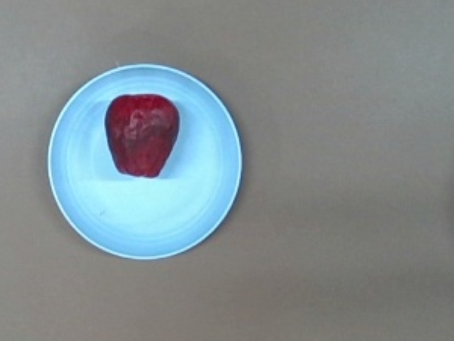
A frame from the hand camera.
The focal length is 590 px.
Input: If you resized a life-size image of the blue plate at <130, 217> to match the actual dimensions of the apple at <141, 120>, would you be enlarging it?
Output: No.
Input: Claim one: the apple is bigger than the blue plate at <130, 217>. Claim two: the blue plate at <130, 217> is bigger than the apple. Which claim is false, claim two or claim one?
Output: Claim one.
